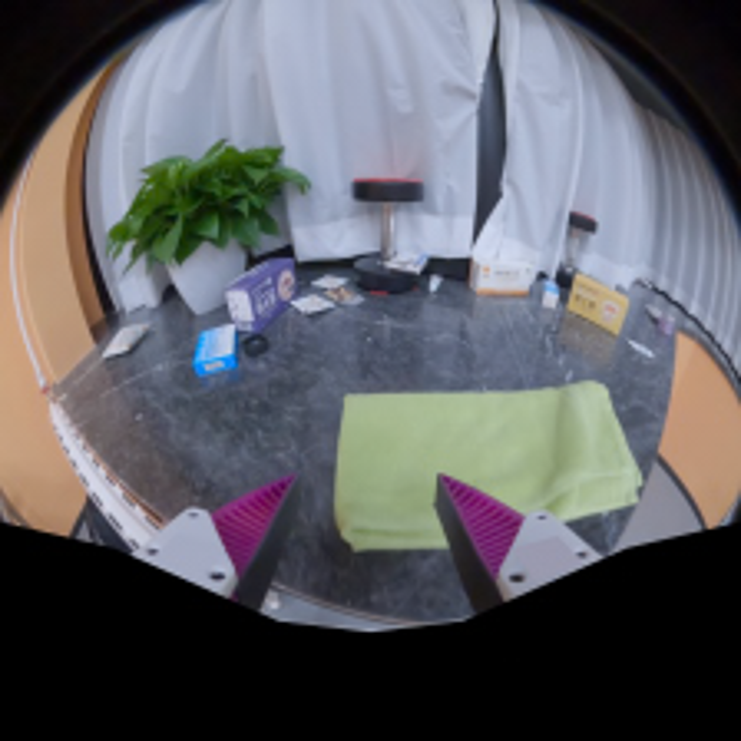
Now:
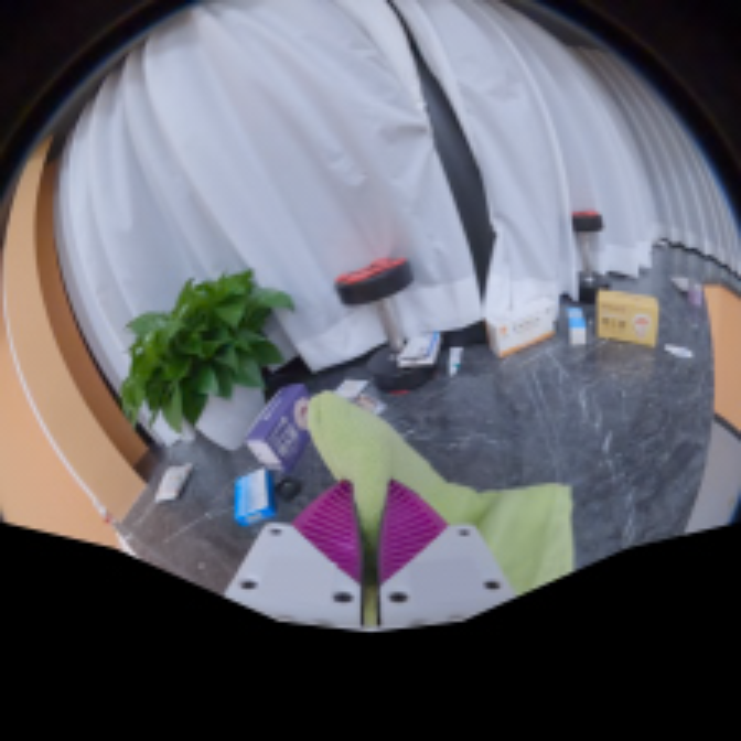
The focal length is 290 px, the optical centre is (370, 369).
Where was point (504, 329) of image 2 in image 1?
[487, 269]
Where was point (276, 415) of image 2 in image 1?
[263, 274]
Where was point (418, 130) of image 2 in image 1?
[470, 95]
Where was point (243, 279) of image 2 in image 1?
[272, 152]
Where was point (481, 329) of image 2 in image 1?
[465, 265]
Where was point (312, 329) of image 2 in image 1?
[313, 218]
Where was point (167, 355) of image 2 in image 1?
[184, 187]
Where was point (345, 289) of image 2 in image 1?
[362, 185]
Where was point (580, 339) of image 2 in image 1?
[551, 303]
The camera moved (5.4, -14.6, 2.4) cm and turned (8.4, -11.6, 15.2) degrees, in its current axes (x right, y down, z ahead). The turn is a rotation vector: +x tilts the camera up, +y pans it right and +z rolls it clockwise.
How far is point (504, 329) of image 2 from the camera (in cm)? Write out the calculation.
Same point in image 1: (487, 269)
Lens distortion: too large to triangulate
Estimated depth ≈ 58.3 cm
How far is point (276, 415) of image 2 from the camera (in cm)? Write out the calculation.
Same point in image 1: (263, 274)
Lens distortion: too large to triangulate
Estimated depth ≈ 54.8 cm
